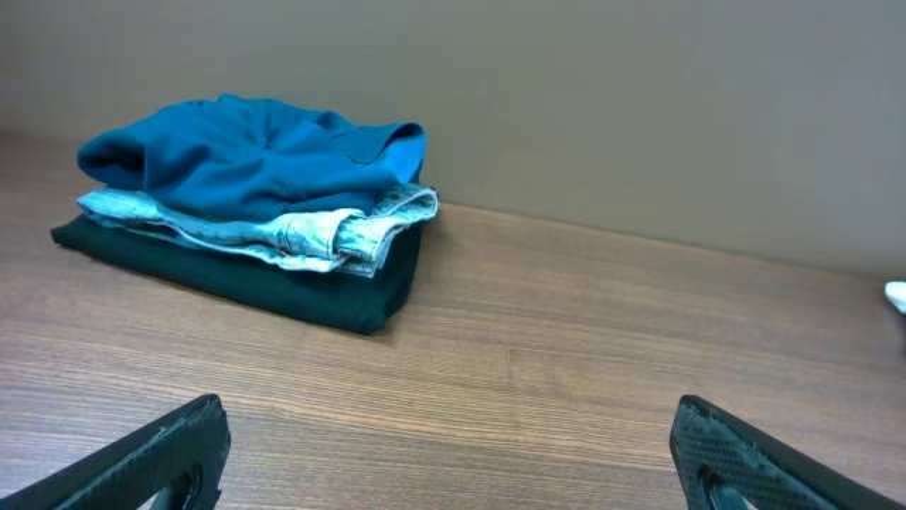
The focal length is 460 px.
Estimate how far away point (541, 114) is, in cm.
56.6
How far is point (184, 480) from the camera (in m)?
0.082
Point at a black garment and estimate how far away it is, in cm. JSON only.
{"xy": [344, 302], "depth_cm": 36.9}
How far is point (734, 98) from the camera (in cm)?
54.9
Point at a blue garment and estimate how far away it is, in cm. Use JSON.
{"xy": [234, 157], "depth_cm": 38.3}
